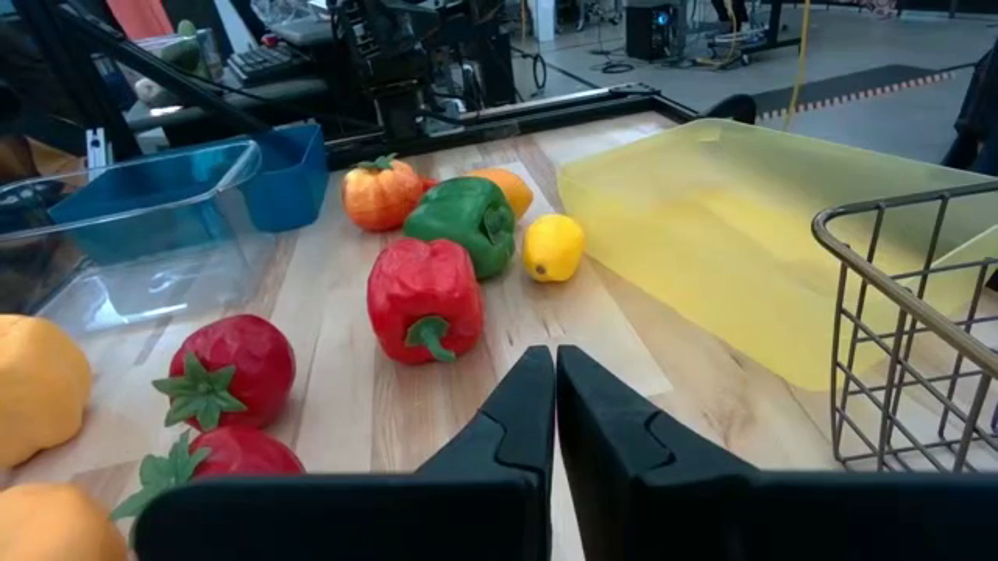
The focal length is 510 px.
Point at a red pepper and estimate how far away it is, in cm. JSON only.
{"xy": [424, 290], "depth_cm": 29.8}
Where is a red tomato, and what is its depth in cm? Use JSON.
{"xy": [240, 342], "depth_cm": 28.3}
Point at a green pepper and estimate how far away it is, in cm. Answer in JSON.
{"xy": [462, 212], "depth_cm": 37.7}
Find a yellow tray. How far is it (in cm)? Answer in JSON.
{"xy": [694, 203], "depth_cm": 47.7}
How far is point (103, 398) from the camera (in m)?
0.35
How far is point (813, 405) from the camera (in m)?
0.27
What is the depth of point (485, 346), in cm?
34.5
